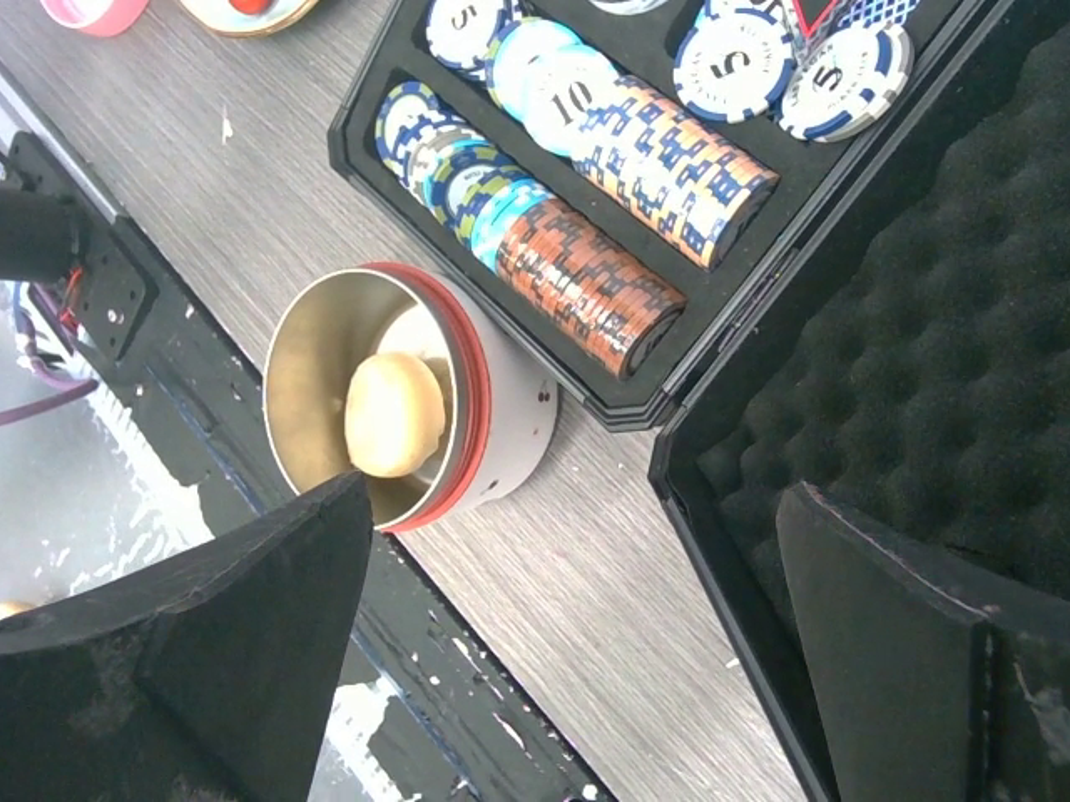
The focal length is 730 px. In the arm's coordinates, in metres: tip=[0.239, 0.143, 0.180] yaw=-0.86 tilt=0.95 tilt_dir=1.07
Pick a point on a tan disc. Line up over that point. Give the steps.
Tan disc: at (395, 418)
Spot straight below the gripper: (724, 458)
Error right in the image ≈ -0.151 m
Error up in the image ≈ 0.013 m
Image right, in the arm's axes = (cos(yaw), sin(yaw)) = (cos(-0.86), sin(-0.86)) = (0.652, -0.758)
Image up, in the arm's axes = (-sin(yaw), cos(yaw)) = (0.758, 0.652)
Move = error right × image right + error up × image up = -0.151 × (0.652, -0.758) + 0.013 × (0.758, 0.652) = (-0.089, 0.123) m
Target = tip + move = (0.239, 0.143) + (-0.089, 0.123) = (0.150, 0.266) m
Distance to move = √((-0.089)² + 0.123²) = 0.152 m
Lined up before the move (within 0.02 m)? 0.152 ≥ 0.02, so no
